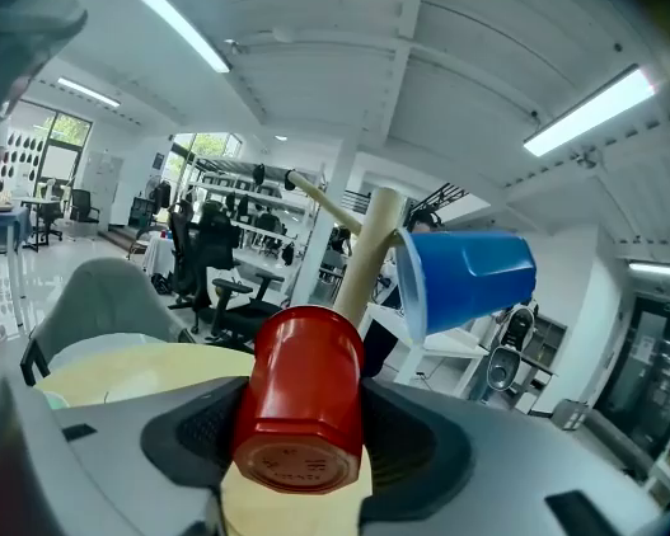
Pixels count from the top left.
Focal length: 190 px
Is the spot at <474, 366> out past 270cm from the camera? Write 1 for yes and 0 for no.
0
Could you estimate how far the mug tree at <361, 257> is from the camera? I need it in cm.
12.1
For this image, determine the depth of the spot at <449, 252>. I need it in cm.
10.3
